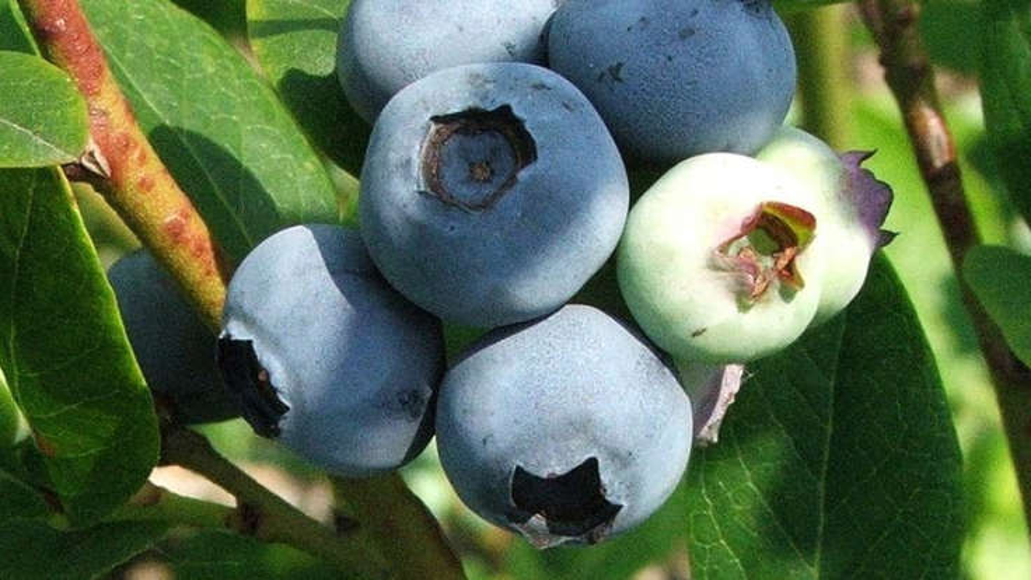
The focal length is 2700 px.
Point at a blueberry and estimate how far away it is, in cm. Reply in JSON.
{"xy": [490, 192], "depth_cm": 15.7}
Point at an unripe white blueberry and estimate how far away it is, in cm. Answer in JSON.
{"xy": [722, 259], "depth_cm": 15.9}
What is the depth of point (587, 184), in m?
0.157
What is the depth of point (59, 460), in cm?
19.3
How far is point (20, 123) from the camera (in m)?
0.165
